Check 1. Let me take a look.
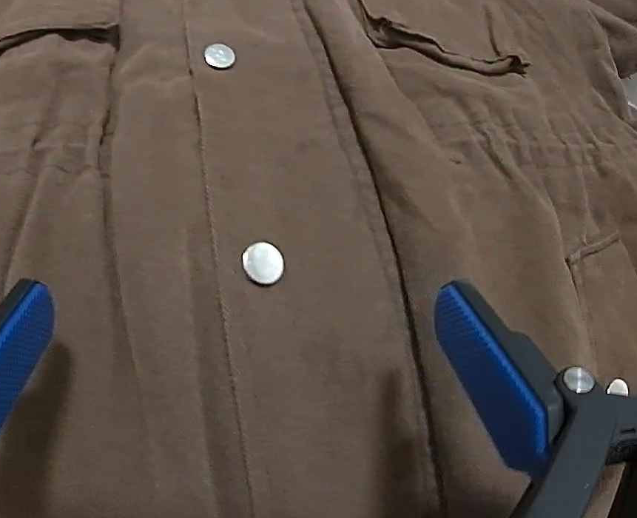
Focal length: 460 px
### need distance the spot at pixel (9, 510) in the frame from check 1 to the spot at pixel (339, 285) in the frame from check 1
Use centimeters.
13.4 cm

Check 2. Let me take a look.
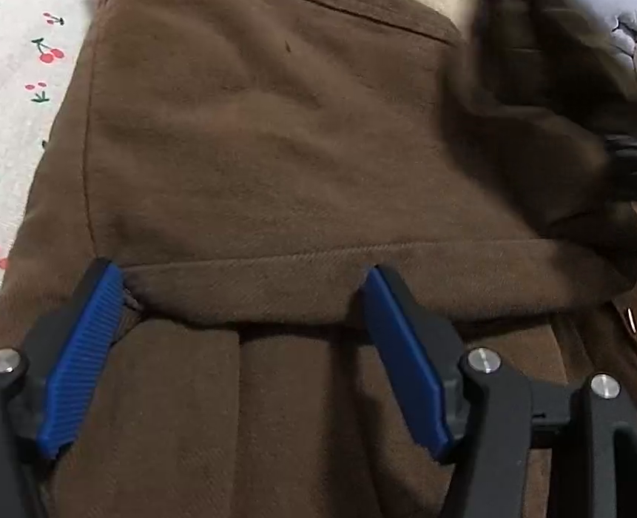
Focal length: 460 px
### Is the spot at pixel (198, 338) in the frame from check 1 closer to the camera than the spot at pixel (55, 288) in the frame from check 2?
no

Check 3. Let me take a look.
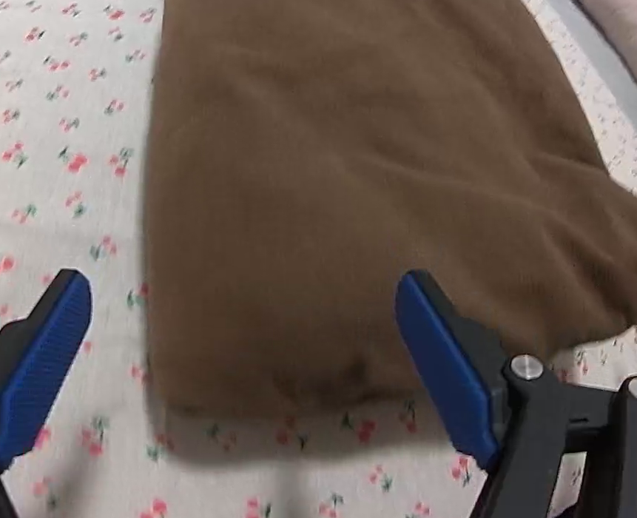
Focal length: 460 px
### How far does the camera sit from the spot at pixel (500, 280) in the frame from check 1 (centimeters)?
18.4 cm

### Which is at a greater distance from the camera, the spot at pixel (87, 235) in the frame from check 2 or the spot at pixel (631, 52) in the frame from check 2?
the spot at pixel (631, 52) in the frame from check 2

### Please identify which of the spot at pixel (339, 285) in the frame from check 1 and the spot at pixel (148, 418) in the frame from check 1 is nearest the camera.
the spot at pixel (148, 418) in the frame from check 1

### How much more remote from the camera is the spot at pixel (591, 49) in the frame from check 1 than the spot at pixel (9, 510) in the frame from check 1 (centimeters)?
17.0 cm

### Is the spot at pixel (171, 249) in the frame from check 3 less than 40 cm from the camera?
yes

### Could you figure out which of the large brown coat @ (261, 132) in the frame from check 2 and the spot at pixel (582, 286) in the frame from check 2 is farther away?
the spot at pixel (582, 286) in the frame from check 2

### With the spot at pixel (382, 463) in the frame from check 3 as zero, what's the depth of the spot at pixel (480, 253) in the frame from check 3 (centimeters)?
-3.0 cm

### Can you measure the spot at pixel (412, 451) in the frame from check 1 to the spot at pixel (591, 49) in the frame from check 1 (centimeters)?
29.8 cm

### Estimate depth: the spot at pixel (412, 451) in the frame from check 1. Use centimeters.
14.6 cm

